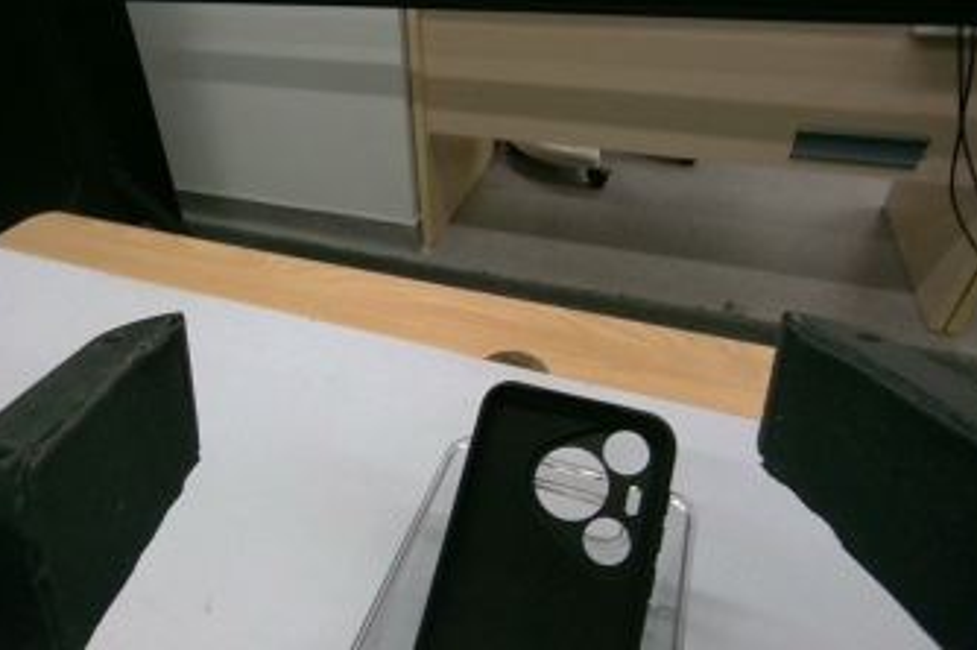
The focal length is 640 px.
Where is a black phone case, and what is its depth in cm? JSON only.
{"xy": [525, 595], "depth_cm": 24.1}
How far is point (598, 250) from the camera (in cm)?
168.1
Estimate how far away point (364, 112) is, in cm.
152.8
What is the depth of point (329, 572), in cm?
30.7
